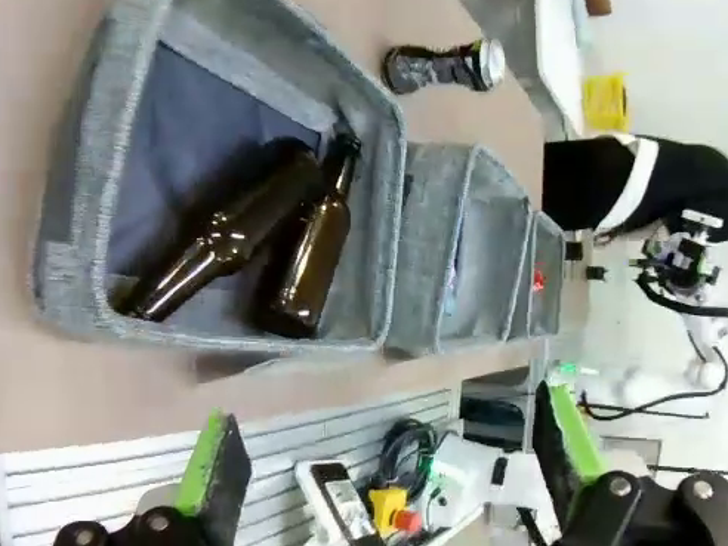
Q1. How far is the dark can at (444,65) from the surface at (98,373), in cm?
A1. It comes to 45.0 centimeters.

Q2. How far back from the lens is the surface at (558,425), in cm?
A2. Maybe 12.3 centimeters.

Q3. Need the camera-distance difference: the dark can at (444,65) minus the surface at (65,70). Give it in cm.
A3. By about 27.4 centimeters.

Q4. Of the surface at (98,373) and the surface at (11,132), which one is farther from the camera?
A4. It's the surface at (98,373).

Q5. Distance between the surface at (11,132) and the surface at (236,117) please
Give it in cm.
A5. About 18.0 centimeters, straight-line.

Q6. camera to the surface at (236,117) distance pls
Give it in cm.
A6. It's about 39.1 centimeters away.

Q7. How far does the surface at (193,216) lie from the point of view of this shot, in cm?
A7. The camera is 36.3 centimeters from the surface at (193,216).

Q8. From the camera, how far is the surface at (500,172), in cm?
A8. It's roughly 60.3 centimeters from the lens.

